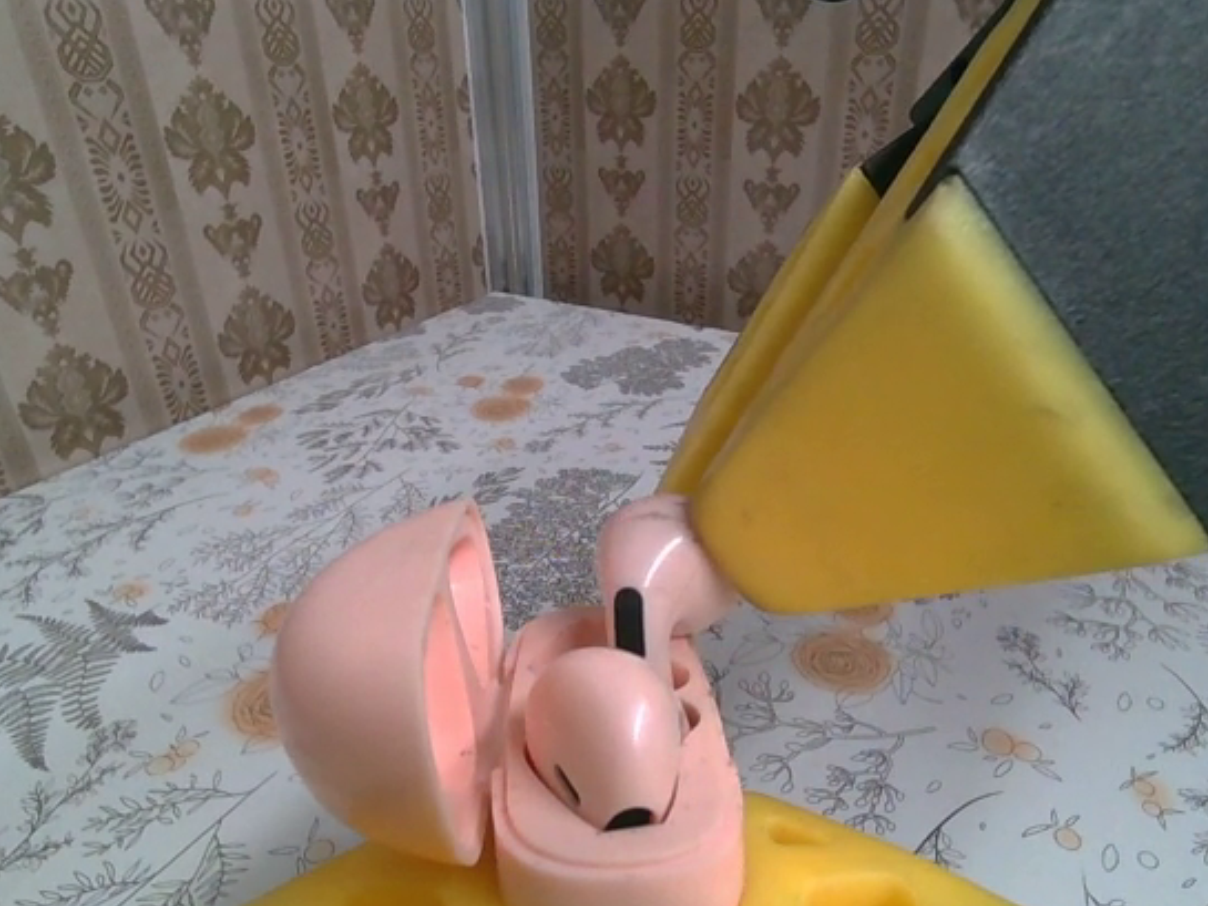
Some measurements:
Query: Placing a thin print of this photo face up on a lightbox and looking down, which side would the lid appear on: right or left?
A) left
B) right
Result: A) left
Query: Name the side of the earbud at 604,716 where the lid is, right or left.
A) left
B) right
Result: A) left
